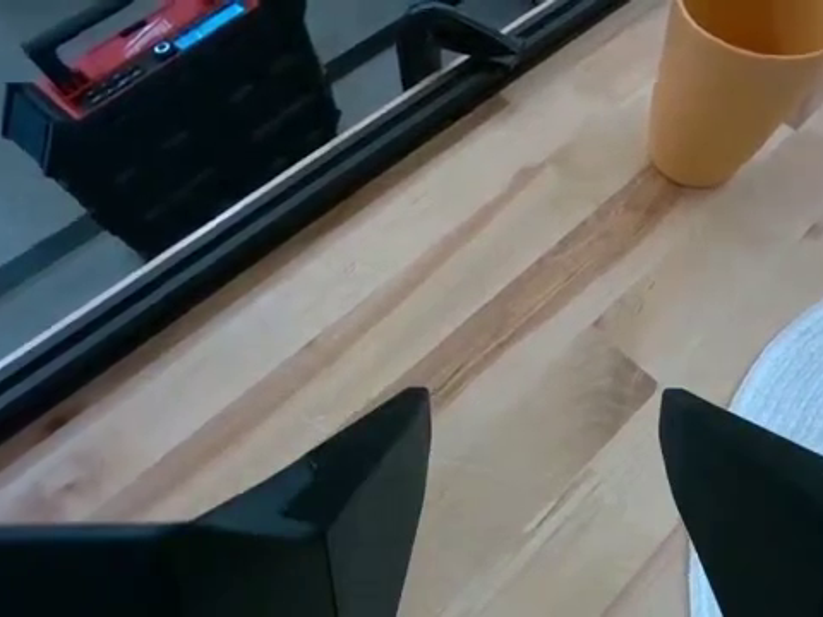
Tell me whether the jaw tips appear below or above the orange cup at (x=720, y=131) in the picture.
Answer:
below
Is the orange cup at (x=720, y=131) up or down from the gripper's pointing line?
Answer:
up
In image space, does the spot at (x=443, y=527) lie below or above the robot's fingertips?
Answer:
below
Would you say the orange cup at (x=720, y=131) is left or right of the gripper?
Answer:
right
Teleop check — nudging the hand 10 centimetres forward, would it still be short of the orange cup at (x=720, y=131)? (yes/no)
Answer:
yes
